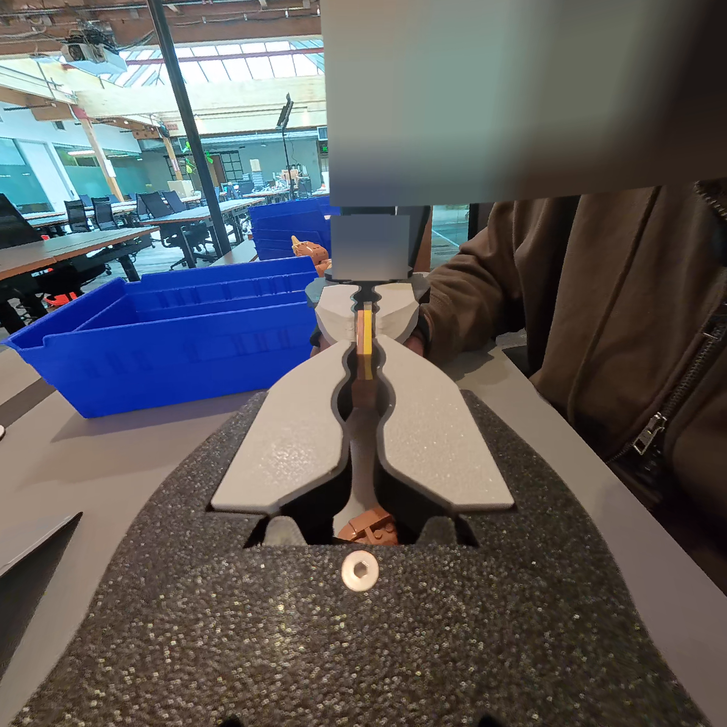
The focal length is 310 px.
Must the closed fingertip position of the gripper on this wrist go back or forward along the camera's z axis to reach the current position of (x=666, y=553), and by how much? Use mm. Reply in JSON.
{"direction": "forward", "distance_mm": 38}

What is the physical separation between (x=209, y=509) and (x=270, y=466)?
0.047ft

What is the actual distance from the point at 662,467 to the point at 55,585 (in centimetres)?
40.3

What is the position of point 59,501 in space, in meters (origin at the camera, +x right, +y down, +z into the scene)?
(-0.242, 0.110, 0.243)

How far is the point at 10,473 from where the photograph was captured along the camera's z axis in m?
0.270

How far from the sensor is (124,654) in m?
0.041

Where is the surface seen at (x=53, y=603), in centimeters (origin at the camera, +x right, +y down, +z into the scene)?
(-18.5, 14.3, 18.1)

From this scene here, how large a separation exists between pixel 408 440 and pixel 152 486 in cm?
26.4

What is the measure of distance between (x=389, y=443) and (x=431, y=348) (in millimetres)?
277

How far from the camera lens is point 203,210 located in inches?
158.59

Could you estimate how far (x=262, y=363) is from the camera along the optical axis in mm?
334

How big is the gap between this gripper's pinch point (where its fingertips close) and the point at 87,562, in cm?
23.6

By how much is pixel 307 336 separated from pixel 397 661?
299 mm

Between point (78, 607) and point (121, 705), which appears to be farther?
point (78, 607)

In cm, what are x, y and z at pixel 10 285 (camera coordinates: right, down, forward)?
(-178.2, -39.5, 154.1)

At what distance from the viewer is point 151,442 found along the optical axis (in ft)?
0.964

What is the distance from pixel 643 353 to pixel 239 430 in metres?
0.266

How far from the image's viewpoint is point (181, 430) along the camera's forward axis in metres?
0.305

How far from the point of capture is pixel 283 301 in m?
0.488

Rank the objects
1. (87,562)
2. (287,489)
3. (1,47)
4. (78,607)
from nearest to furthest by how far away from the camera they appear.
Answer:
(287,489), (78,607), (87,562), (1,47)

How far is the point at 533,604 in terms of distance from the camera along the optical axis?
0.046 metres

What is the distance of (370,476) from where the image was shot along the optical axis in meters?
0.243

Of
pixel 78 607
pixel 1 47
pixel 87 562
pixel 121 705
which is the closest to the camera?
pixel 121 705

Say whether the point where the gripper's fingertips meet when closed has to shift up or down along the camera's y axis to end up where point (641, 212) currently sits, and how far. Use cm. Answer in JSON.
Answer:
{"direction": "up", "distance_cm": 9.5}

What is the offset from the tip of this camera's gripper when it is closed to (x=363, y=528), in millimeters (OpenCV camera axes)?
(1, 110, 41)

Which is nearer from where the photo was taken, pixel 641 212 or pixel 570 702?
pixel 570 702

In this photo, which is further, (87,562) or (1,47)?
(1,47)
